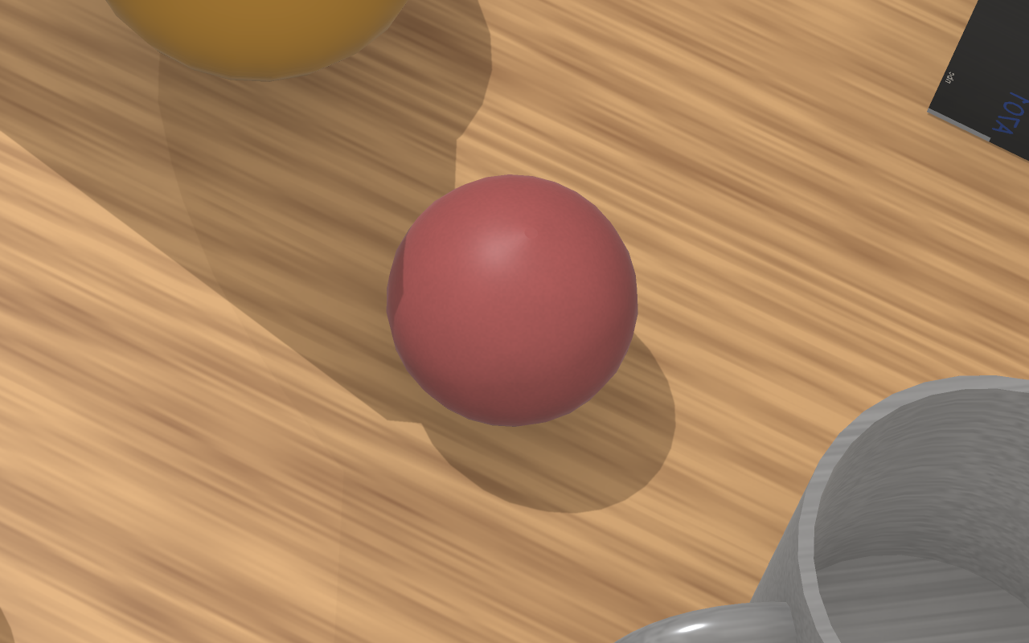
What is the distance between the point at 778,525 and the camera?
638 millimetres

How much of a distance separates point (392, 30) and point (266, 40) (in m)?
0.061

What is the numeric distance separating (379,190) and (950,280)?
0.133 metres

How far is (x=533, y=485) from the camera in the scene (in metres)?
0.634

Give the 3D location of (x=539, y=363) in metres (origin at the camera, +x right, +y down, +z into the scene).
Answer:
(0.005, 0.009, 0.603)

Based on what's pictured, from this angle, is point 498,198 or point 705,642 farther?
point 498,198

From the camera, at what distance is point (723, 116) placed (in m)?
0.692

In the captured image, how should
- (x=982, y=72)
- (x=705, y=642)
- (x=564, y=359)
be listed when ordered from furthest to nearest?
(x=982, y=72) > (x=564, y=359) > (x=705, y=642)

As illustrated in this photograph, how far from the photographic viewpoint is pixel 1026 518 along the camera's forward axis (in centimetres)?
61.0

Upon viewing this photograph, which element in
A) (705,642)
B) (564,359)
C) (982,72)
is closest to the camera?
(705,642)

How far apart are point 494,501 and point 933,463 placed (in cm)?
9.6

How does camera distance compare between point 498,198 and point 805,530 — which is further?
point 498,198

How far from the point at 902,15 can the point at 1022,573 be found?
15.8cm

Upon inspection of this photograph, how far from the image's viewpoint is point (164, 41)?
25.38 inches

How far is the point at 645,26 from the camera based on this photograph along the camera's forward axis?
2.306 feet

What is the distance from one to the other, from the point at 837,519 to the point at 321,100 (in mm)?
161

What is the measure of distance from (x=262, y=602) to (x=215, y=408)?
0.153 feet

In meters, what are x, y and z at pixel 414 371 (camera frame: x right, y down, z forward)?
(-0.021, 0.011, 0.618)

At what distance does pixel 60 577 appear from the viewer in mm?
607

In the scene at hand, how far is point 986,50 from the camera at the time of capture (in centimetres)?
67.5

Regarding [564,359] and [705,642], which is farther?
[564,359]

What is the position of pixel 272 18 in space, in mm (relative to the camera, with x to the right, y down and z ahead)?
(-52, -65, 630)

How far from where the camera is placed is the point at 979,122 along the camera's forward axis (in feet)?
2.281
